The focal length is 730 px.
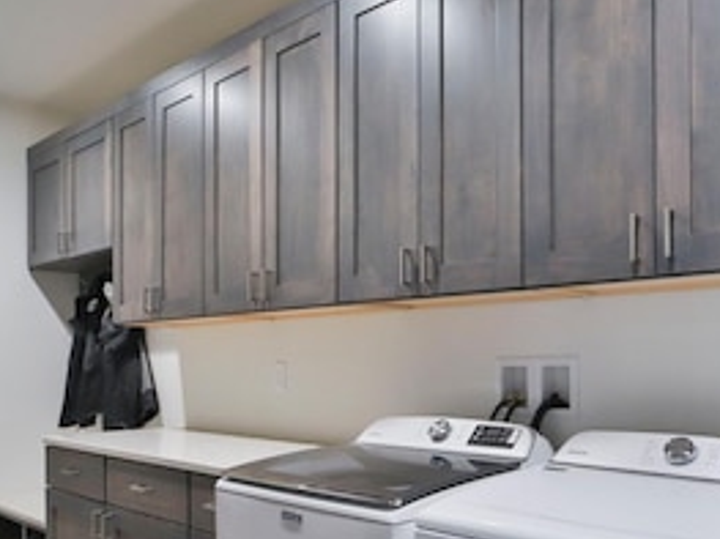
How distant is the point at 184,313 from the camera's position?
298cm

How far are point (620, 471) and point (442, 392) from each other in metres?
0.79

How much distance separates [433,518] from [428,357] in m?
1.02

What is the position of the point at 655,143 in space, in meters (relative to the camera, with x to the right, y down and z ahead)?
(0.64, -0.26, 1.55)

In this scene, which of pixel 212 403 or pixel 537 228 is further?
pixel 212 403

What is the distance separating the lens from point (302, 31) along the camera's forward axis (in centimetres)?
250

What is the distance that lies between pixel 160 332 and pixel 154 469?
1.41 metres

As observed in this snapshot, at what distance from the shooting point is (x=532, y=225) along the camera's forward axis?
1.76m

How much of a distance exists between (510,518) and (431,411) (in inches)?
41.5

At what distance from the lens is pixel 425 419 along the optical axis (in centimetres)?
221

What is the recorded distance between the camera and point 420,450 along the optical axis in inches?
83.5

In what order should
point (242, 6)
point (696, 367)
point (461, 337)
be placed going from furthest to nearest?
point (242, 6) → point (461, 337) → point (696, 367)

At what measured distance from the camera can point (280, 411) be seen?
10.0ft

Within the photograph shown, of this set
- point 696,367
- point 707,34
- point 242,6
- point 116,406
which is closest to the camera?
point 707,34

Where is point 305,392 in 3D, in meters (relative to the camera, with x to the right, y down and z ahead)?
(-0.21, 0.51, 2.93)

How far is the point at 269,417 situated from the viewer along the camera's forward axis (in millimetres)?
3119

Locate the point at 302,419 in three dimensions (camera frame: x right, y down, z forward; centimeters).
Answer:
(-22, 63, 294)

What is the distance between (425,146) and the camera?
2.05 metres

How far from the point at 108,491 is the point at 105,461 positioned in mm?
115

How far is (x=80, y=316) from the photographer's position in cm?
428

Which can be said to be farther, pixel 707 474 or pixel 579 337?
pixel 579 337

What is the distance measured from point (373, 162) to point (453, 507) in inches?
43.8

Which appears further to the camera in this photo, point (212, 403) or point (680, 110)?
point (212, 403)
